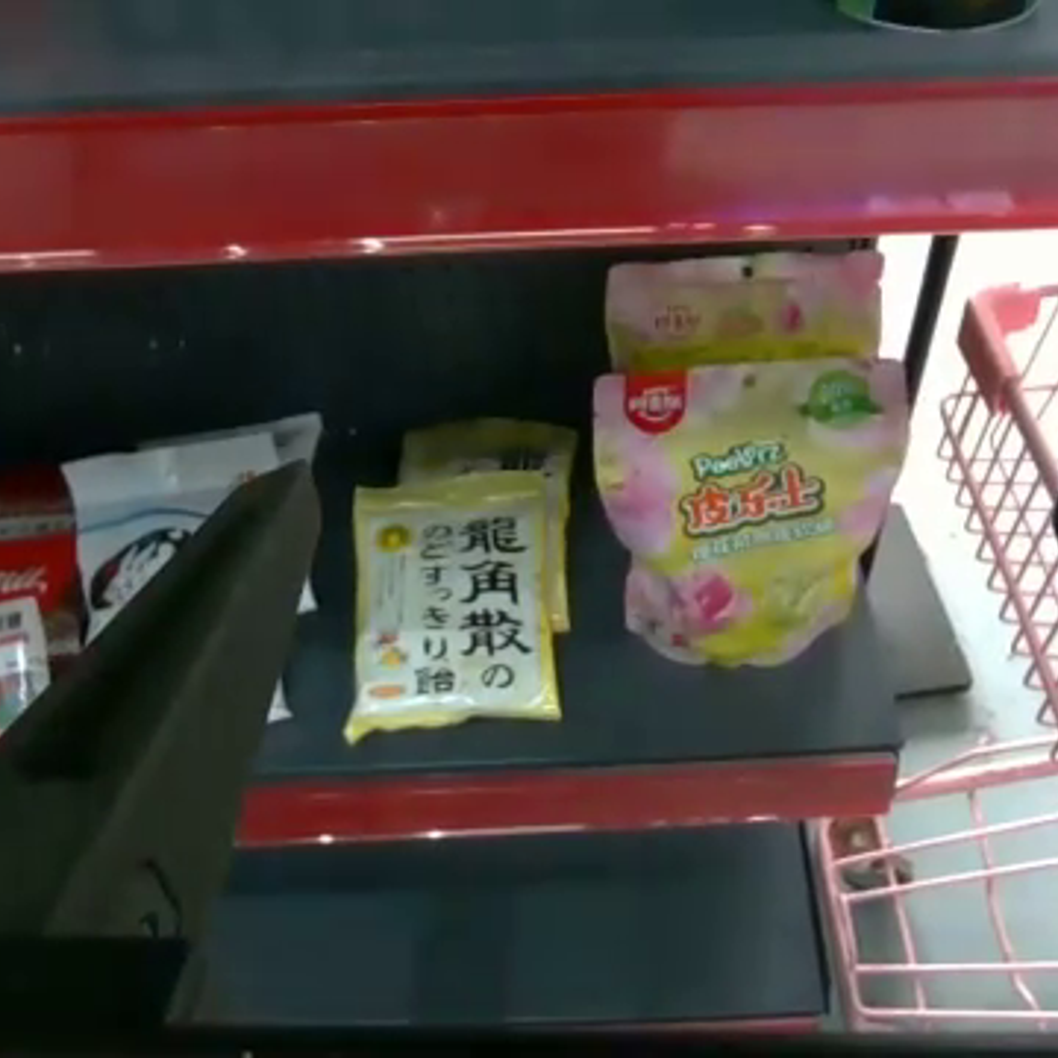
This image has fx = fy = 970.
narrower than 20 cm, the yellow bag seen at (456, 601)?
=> Yes.
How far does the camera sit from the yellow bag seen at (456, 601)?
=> Around 0.624 m.
